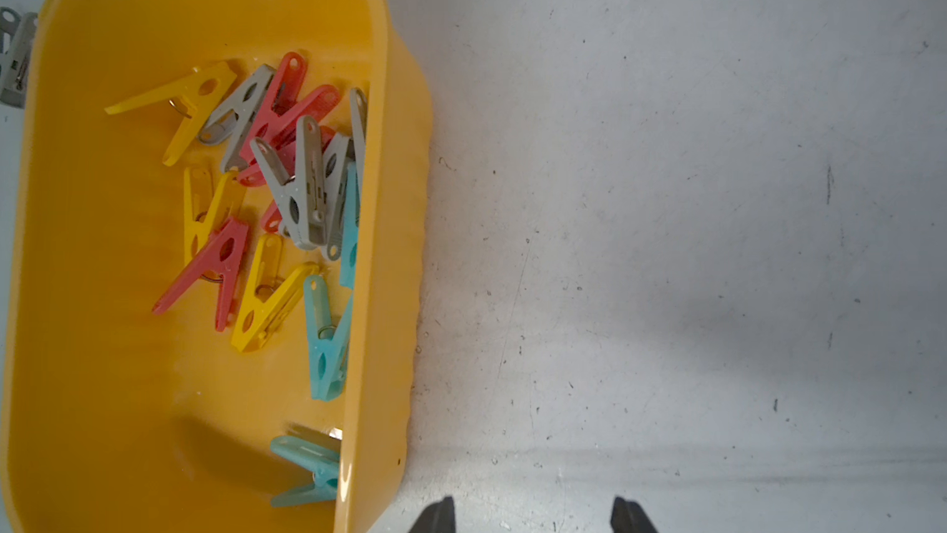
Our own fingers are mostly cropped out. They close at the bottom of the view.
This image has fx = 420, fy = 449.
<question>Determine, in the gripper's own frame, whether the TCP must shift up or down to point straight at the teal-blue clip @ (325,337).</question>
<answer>down</answer>
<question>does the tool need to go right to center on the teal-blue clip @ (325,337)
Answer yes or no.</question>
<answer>no</answer>
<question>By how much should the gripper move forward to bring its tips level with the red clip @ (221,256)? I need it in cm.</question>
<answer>13.6</answer>
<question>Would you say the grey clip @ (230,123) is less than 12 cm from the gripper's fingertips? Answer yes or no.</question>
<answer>no</answer>
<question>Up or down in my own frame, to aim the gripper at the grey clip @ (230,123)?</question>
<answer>up</answer>
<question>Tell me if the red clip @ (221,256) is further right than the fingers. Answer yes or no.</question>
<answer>no</answer>
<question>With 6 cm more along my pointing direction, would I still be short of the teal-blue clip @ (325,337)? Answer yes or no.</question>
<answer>yes</answer>
